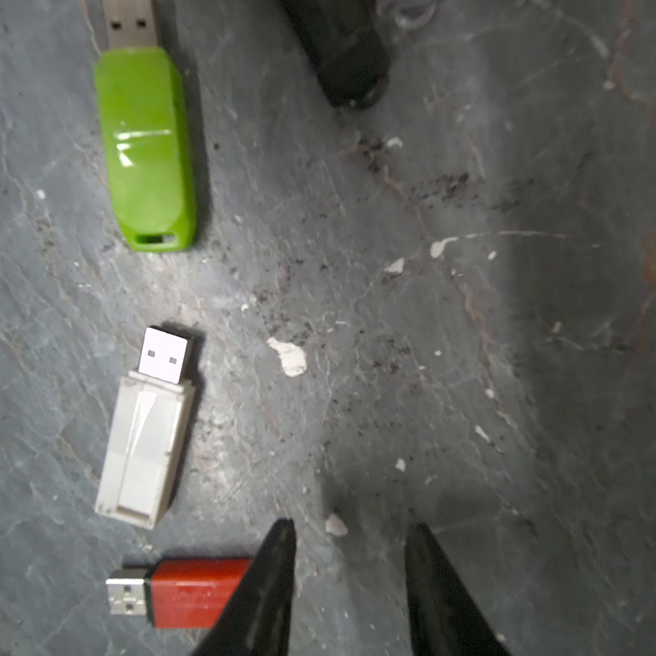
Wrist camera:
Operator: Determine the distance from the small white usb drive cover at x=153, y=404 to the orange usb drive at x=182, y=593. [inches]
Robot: ~2.2 inches
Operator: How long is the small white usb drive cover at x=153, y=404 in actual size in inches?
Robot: ~2.1 inches
